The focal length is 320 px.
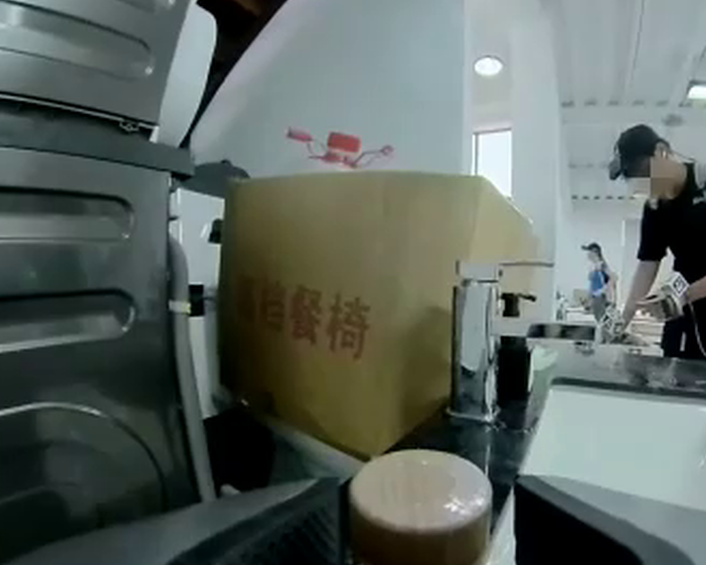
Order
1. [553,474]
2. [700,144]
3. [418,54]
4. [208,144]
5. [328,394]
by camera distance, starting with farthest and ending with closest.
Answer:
[700,144] > [208,144] > [418,54] > [328,394] > [553,474]

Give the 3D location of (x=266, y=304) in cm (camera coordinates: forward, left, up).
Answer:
(59.7, 15.8, -3.9)

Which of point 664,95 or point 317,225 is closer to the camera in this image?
point 317,225

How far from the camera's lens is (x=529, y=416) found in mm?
312

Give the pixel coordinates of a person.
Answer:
[696, 257]

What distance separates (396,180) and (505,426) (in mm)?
342

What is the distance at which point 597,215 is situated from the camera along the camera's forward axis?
381.4cm

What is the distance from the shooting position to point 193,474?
1.227 feet

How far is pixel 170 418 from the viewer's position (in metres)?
0.357

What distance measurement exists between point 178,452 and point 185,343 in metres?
0.136

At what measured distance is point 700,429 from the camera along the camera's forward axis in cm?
23.6

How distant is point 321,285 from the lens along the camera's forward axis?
0.508 m

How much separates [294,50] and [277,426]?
1606 millimetres

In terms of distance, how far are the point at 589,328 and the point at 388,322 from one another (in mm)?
258

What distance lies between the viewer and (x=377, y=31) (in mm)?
1152

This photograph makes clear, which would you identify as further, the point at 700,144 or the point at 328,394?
the point at 700,144

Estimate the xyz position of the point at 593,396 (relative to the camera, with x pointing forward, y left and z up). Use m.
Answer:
(0.384, -0.362, -0.172)

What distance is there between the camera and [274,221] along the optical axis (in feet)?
1.922
